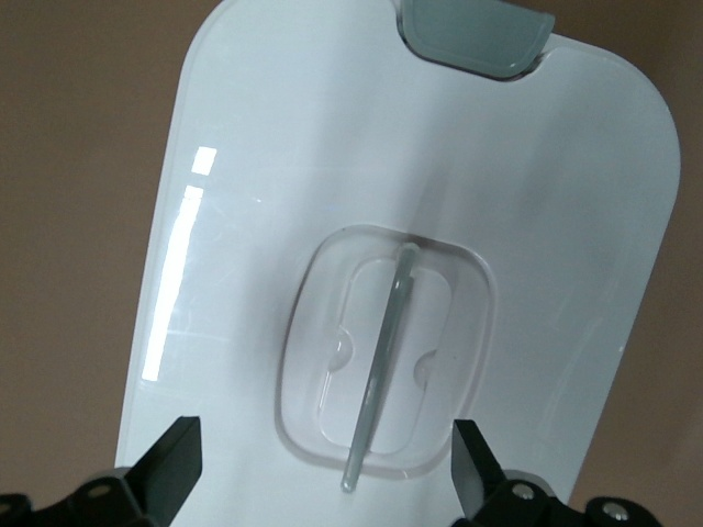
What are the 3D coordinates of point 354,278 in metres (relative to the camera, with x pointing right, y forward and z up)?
(0.000, 0.200, -0.005)

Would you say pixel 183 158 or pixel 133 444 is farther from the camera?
pixel 133 444

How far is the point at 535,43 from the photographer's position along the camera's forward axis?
182mm

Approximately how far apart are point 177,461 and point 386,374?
0.106 m

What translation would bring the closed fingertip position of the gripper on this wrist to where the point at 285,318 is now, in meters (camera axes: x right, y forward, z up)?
(-0.023, 0.039, 0.038)

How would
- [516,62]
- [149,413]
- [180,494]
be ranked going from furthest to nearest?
[149,413] → [516,62] → [180,494]

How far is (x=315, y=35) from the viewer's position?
18.1 cm

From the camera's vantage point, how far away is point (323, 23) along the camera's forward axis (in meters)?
0.180

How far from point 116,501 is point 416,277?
14.2 centimetres

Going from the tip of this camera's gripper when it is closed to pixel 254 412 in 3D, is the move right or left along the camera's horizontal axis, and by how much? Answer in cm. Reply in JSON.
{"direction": "left", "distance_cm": 4.0}

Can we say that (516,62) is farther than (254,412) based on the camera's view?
No

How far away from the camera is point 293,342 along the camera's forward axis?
20.6cm

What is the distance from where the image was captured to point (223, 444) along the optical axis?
21.4cm

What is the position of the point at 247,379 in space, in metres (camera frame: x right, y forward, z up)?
(-0.053, 0.208, -0.054)

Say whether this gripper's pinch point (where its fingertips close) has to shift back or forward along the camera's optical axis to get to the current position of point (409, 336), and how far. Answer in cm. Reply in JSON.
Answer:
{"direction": "forward", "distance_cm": 4.3}

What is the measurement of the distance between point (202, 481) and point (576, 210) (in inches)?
9.02

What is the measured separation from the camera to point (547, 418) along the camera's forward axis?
0.218m

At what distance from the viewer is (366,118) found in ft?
0.617

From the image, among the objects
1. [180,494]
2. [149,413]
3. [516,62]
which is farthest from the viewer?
[149,413]

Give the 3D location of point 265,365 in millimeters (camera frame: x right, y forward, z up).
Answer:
(-44, 207, -47)

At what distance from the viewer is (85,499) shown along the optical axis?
0.329ft

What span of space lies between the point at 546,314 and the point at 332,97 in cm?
14.4

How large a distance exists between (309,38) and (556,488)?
0.255 metres

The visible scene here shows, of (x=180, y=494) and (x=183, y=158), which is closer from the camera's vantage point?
(x=180, y=494)

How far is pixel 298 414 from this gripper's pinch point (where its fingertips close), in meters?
0.053

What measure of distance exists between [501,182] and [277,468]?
0.179 m

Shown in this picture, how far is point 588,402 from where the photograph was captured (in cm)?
21.7
